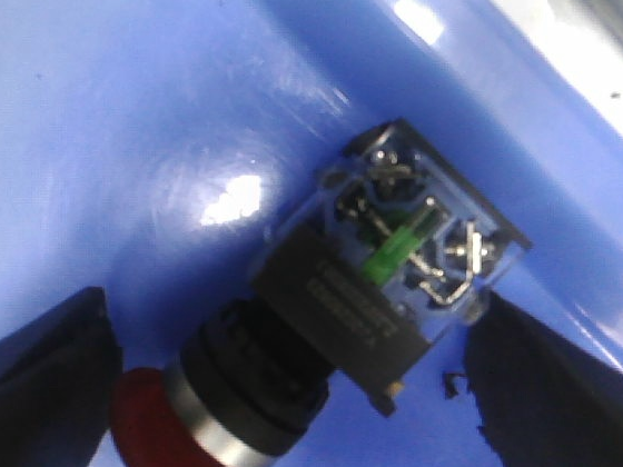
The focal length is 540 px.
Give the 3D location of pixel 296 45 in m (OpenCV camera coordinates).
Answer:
(-0.003, -0.040, 0.114)

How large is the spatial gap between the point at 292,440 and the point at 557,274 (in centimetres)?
6.6

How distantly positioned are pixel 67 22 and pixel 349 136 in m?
0.07

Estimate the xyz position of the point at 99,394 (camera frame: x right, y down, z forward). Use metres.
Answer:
(-0.038, 0.029, 0.099)

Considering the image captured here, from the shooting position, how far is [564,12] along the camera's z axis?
118mm

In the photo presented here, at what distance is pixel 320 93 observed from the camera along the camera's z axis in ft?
0.38

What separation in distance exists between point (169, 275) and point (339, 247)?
1.89 inches

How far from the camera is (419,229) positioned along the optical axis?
0.302 ft

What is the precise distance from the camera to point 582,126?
0.299ft

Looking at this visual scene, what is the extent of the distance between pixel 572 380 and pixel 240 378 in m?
0.05

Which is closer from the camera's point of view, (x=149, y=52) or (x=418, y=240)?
(x=418, y=240)

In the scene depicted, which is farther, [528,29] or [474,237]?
[528,29]

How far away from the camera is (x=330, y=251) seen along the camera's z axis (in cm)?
9.1

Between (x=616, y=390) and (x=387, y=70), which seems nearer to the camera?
(x=616, y=390)

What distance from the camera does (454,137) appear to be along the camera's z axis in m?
0.11

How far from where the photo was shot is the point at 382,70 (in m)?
0.10

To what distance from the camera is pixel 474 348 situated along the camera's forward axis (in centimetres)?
10.9

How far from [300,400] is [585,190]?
6.1 cm

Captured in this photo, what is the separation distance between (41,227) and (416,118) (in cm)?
8.5

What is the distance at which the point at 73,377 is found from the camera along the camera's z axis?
3.48 inches

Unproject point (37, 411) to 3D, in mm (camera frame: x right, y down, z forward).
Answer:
(-39, 25, 78)
